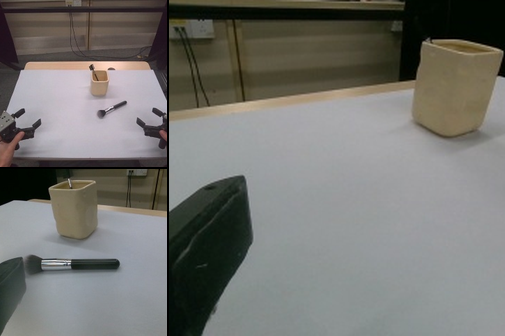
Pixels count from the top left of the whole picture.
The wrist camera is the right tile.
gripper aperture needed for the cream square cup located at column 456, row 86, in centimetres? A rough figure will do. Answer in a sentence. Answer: The estimated width of the cream square cup located at column 456, row 86 is 10 cm.
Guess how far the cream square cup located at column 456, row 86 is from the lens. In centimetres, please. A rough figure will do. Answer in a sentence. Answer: The camera sees the cream square cup located at column 456, row 86 at a depth of 36 cm.
